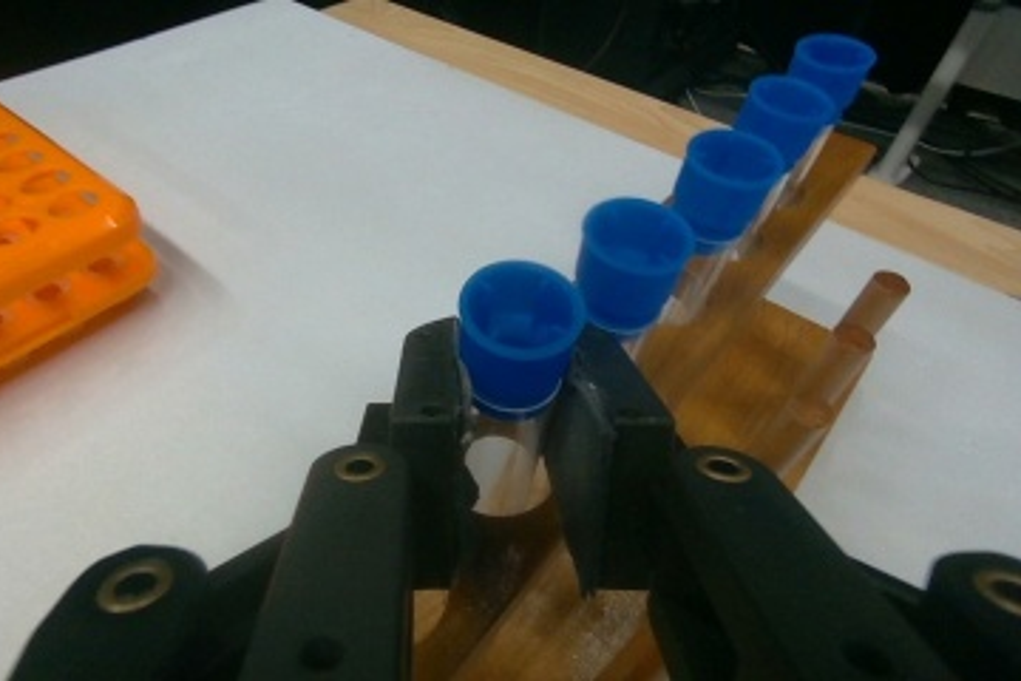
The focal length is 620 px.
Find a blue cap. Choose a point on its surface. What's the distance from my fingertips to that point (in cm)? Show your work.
Where the fingertips would meet: at (493, 376), depth ≈ 11.2 cm
Blue cap: at (523, 313), depth ≈ 8.5 cm
Forward = object depth − fingertip depth = 8.5 − 11.2 = -2.7 cm
Right of the fingertips ≈ 0.2 cm
Down from the fingertips ≈ -1.0 cm
Total distance = √(forward² + right² + down²) = √((-2.7)² + 0.2² + (-1.0)²) = 2.9 cm
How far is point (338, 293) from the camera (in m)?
0.267
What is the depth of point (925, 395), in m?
0.229
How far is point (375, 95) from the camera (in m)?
0.395
